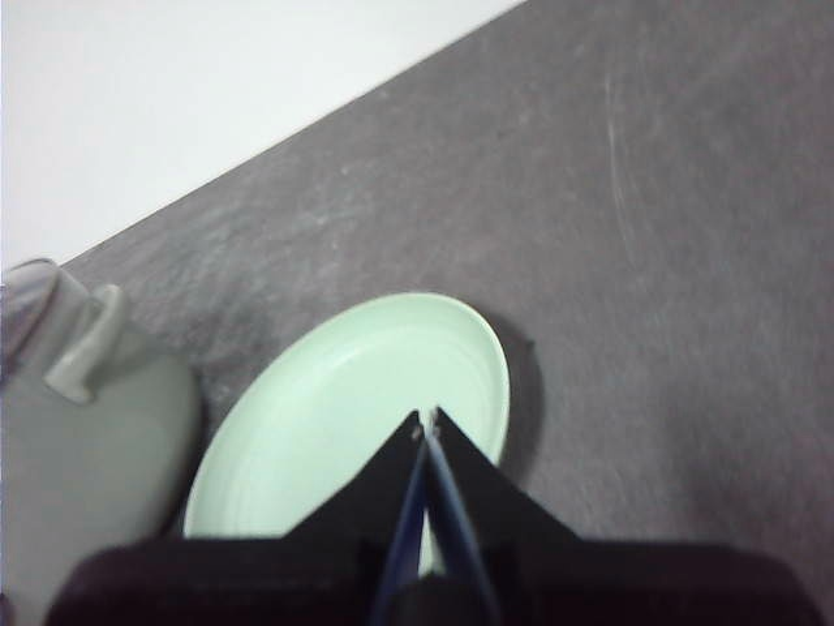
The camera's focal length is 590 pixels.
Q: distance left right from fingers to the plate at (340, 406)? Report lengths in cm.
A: From here, 5.3 cm left.
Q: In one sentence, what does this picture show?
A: A robot gripper is poised over a pale green oval dish on a dark grey surface, with a grey container with a handle-like part at the left.
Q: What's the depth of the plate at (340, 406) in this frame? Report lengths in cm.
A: Maybe 36.0 cm.
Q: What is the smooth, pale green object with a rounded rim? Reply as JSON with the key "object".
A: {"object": "plate"}
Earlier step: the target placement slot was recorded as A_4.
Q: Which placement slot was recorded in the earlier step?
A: The recorded placement slot was A_4.
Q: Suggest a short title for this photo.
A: Gripper Above a Green Plate
